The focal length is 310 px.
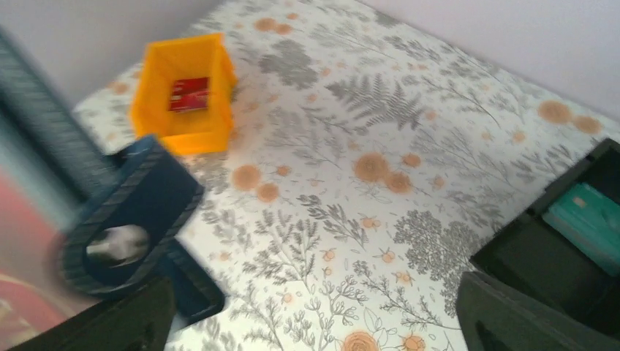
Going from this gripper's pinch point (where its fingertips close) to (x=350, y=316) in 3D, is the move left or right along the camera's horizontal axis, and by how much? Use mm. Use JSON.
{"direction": "right", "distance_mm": 41}

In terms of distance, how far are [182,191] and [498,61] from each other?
0.54m

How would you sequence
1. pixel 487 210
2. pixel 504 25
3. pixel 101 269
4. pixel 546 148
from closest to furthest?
pixel 101 269
pixel 487 210
pixel 546 148
pixel 504 25

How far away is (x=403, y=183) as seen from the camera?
406 mm

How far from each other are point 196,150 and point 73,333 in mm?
401

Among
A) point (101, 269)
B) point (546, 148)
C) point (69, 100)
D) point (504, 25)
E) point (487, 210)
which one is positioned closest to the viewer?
point (101, 269)

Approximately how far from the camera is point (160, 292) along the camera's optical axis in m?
0.09

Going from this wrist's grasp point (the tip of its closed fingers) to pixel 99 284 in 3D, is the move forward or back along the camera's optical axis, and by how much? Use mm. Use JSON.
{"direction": "back", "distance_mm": 26}

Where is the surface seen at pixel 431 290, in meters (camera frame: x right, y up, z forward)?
(0.132, -0.124, 0.344)

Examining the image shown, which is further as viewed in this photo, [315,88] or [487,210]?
[315,88]

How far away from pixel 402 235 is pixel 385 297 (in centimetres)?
7.5

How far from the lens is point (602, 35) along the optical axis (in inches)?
14.24

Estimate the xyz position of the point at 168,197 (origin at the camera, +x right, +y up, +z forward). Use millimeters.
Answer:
(-38, -5, 84)

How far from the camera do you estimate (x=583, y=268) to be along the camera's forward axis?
1.099 ft

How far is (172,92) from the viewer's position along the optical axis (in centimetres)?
50.3

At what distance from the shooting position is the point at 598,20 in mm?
355

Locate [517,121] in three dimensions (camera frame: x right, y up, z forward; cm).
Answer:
(28.3, 7.8, 42.8)

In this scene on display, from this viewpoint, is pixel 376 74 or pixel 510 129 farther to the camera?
pixel 376 74

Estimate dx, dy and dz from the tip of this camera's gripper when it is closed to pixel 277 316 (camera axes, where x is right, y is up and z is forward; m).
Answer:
(-0.040, -0.121, 0.255)

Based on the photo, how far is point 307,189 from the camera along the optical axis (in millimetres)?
418

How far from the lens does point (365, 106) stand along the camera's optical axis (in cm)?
47.0

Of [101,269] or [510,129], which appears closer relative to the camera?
[101,269]

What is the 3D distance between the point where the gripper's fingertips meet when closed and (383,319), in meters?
0.28

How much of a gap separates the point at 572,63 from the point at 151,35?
27.39 inches

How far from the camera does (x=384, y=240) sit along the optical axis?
37.5 cm

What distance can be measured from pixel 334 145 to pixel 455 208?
6.96 inches

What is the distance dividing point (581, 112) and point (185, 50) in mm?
575
